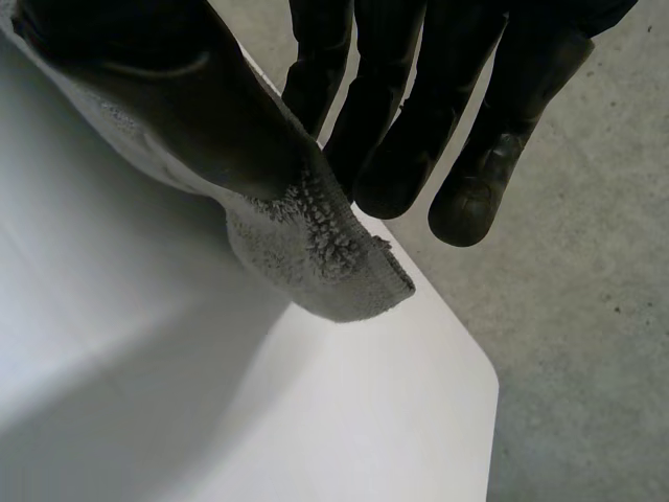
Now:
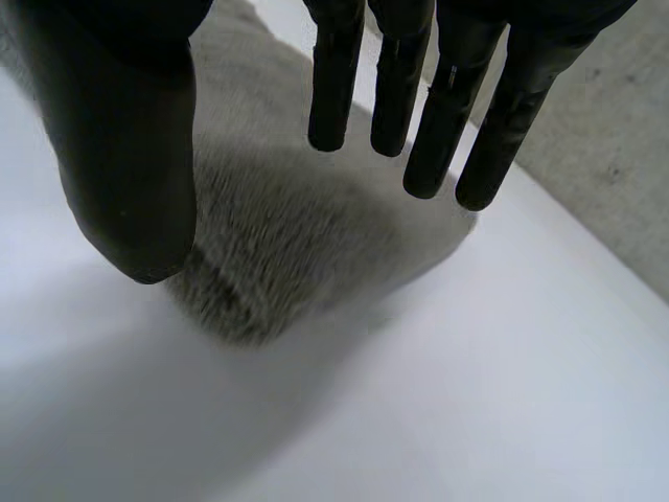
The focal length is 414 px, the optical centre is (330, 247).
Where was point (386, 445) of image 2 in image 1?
[36, 309]
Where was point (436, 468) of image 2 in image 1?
[77, 325]
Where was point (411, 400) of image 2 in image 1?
[73, 286]
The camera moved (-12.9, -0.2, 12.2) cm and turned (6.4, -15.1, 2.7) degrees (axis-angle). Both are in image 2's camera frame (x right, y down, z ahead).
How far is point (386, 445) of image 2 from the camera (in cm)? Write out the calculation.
In image 1: (36, 309)
Lens distortion: small
With the camera's turn undone = (36, 309) rotated by (-6.4, 15.1, -2.7) degrees = (176, 356)
Parallax in x = 176 − 386 = -210 px
Pixels from centre = 176 − 330 = -154 px
Depth = (focal length × move right − pixels from centre × move ahead) ÷ parallax = (414 × (-12.9) − (-154) × 12.2) ÷ (-210) = (-5340.6 − (-1878.8)) ÷ (-210) = -3461.8 ÷ (-210) = 16.5 cm
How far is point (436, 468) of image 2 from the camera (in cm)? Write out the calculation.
In image 1: (77, 325)
Lens distortion: small
With the camera's turn undone = (77, 325) rotated by (-6.4, 15.1, -2.7) degrees = (209, 371)
Parallax in x = 209 − 436 = -227 px
Pixels from centre = 209 − 330 = -121 px
Depth = (focal length × move right − pixels from centre × move ahead) ÷ parallax = (414 × (-12.9) − (-121) × 12.2) ÷ (-227) = (-5340.6 − (-1476.2)) ÷ (-227) = -3864.4 ÷ (-227) = 17.0 cm
